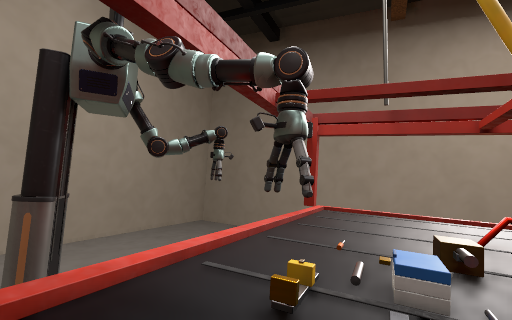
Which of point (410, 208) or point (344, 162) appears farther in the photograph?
point (344, 162)

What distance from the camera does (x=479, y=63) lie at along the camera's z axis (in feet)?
14.72

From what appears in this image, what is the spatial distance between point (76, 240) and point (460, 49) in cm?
687.6

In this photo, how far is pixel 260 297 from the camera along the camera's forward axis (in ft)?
1.67

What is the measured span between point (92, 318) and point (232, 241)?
0.55 metres

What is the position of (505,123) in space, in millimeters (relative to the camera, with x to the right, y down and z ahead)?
(1897, -278, 2048)

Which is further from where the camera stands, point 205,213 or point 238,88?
point 205,213

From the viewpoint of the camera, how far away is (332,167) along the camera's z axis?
17.554 ft

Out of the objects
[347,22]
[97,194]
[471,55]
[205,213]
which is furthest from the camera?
[205,213]

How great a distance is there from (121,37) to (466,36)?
5810 mm

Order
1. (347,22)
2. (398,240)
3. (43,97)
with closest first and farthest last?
(43,97) < (398,240) < (347,22)

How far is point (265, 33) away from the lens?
586.2 centimetres

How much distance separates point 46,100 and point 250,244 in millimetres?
828

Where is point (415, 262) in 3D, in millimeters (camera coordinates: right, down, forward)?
(321, 206, 541)

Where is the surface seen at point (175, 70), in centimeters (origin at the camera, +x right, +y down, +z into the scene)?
(-18.2, -20.2, 60.9)

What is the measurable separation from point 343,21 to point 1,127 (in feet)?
19.24

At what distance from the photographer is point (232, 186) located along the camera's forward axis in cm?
628.2

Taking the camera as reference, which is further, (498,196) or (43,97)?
(498,196)

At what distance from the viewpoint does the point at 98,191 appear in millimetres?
4190

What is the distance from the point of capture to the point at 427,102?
187.26 inches

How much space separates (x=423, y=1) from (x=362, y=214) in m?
4.88

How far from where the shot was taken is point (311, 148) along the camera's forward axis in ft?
8.69

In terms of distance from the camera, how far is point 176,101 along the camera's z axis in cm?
568.8
